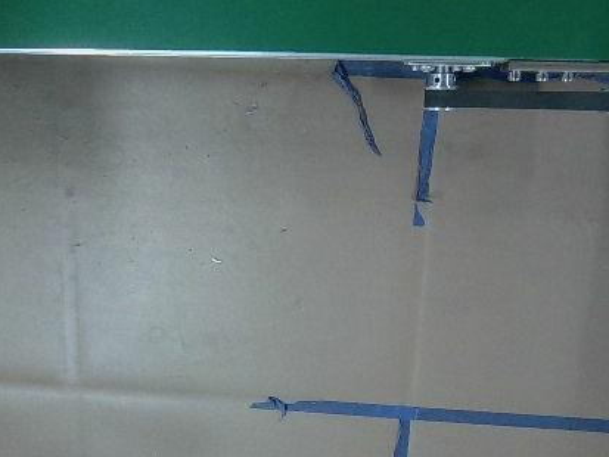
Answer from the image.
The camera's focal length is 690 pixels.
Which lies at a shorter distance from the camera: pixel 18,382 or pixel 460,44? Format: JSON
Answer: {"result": "pixel 460,44"}
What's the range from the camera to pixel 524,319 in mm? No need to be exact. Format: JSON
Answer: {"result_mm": 471}
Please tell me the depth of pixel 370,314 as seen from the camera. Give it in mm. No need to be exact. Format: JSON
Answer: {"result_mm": 482}
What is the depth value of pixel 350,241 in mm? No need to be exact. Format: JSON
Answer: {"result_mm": 474}
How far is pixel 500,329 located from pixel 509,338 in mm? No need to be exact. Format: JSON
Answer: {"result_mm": 9}
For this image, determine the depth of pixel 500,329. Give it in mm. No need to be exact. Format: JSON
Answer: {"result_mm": 474}
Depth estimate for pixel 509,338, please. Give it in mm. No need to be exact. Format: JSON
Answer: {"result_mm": 475}
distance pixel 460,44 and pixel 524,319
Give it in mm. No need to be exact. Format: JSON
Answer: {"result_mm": 201}
